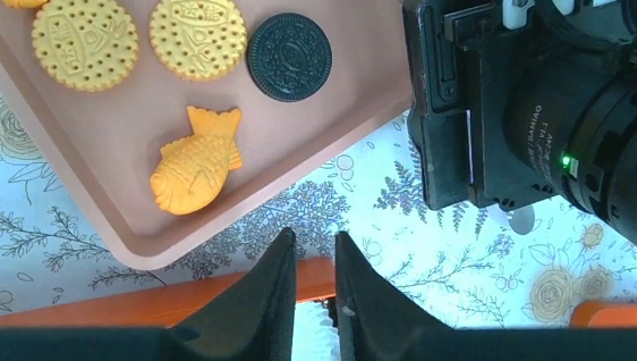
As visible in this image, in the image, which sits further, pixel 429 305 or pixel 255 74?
pixel 429 305

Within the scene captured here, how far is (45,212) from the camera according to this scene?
0.853 feet

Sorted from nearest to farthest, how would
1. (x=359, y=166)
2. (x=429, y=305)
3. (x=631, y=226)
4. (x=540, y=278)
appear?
(x=631, y=226) < (x=359, y=166) < (x=429, y=305) < (x=540, y=278)

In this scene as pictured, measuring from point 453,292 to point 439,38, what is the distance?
206mm

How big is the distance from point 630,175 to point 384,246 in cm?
19.2

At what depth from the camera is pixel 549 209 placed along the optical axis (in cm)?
35.6

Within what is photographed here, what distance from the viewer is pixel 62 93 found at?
0.240m

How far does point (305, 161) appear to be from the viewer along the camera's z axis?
0.852 feet

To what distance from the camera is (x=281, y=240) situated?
0.453 ft

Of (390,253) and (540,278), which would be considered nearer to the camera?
(390,253)

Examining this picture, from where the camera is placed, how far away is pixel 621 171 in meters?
0.141

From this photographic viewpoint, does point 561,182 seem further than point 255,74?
No

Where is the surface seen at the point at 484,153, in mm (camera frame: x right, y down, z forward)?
(69, -11, 201)

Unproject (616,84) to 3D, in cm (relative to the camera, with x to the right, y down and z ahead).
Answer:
(9.5, -3.0, 15.3)

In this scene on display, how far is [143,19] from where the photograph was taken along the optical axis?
0.248m

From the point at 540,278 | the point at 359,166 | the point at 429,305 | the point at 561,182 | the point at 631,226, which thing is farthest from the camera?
the point at 540,278

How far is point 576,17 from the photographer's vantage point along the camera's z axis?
0.587ft

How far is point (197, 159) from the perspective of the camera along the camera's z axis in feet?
0.803

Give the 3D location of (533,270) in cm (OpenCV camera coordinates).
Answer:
(15.9, 6.7, 35.7)

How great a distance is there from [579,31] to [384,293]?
0.448 ft

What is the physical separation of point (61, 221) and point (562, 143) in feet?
0.803

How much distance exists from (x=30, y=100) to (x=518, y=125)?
0.213m

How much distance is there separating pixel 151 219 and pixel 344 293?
18.6 cm
